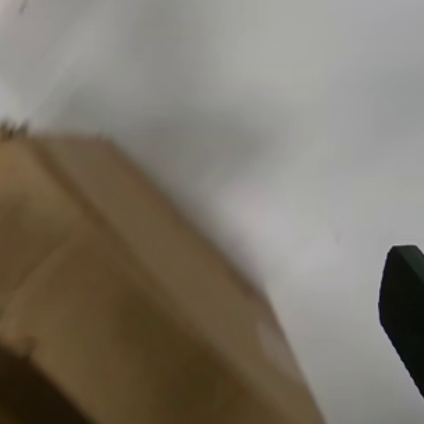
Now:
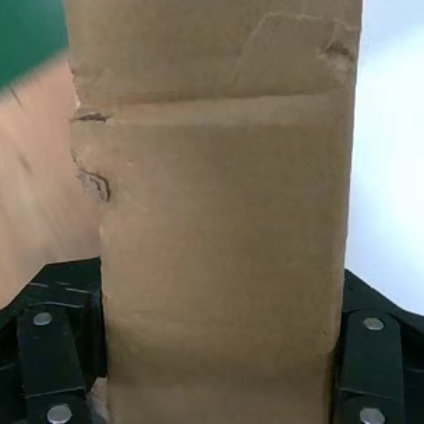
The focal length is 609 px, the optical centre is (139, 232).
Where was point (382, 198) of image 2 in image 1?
[209, 62]
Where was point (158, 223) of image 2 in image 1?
moved
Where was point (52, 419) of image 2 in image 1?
on the gripper
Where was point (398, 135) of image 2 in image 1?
out of view
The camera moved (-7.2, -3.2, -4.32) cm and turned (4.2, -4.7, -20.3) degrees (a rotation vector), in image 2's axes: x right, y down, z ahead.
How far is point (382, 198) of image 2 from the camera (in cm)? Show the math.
In image 1: (209, 62)
Lens distortion: small
Without the rotation = (209, 62) rotated by (-4.2, 4.7, 20.3) degrees = (305, 149)
Disparity in x = 305 - 382 = -77 px
Pixels from centre = 305 - 139 = 166 px
Depth = (focal length * move right - pixels from centre * move ahead) / disparity = (609 * (-7.2) - 166 * (-4.32)) / (-77) = (-4384.8 - (-717.12)) / (-77) = -3667.68 / (-77) = 47.6 cm
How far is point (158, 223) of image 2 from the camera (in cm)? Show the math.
In image 1: it moved, so can't triangulate
Depth ≈ 12.2 cm
